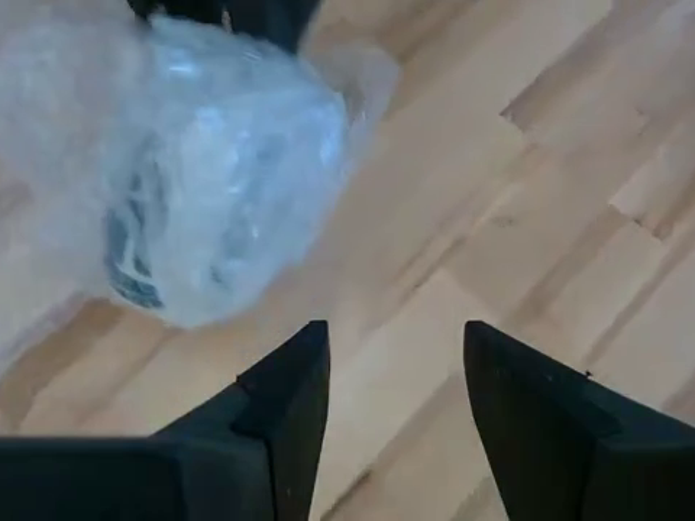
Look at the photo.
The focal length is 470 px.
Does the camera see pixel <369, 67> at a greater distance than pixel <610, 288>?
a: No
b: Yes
b
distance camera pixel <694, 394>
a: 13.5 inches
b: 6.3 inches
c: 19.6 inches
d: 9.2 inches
d
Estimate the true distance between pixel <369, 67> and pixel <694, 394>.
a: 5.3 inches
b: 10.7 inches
b
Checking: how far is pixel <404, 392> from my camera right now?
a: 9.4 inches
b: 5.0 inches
a
